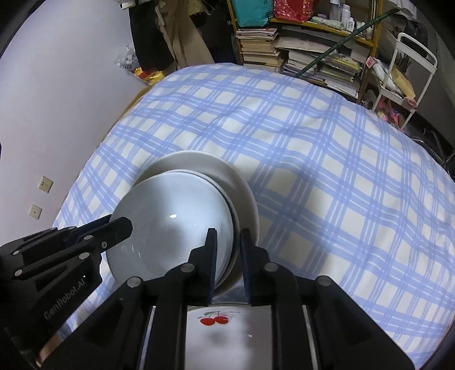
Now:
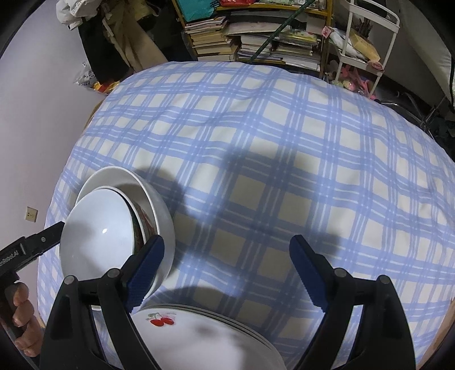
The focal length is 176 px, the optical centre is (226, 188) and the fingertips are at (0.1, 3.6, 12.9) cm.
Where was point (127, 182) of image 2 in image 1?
[209, 171]
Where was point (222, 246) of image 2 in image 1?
[291, 249]
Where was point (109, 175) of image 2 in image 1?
[188, 160]
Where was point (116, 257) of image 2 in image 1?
[182, 246]
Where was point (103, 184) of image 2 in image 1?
[182, 168]
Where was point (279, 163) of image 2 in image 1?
[344, 182]
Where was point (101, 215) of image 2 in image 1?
[172, 200]
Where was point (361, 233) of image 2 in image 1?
[396, 250]
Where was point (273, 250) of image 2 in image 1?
[334, 256]
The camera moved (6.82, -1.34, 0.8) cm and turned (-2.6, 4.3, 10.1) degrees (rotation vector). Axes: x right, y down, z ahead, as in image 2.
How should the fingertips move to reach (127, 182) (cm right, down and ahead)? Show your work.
Match in image 1: (209, 171)
Lens distortion: too large to triangulate
Depth by eye ≈ 15.9 cm
Right of the camera ≈ -10.2 cm
Down from the camera ≈ -0.7 cm
From the fingertips = (right, down, depth) - fingertips = (-10.2, -0.7, 15.9) - (0.1, 3.6, 12.9) = (-10.3, -4.3, 3.0) cm
Between the fingers? no
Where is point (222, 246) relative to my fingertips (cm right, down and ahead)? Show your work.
Match in image 1: (291, 249)
Lens distortion: too large to triangulate
Depth by eye ≈ 16.2 cm
Right of the camera ≈ -0.5 cm
Down from the camera ≈ 5.6 cm
From the fingertips = (right, down, depth) - fingertips = (-0.5, 5.6, 16.2) - (0.1, 3.6, 12.9) = (-0.6, 2.0, 3.3) cm
Between the fingers? no
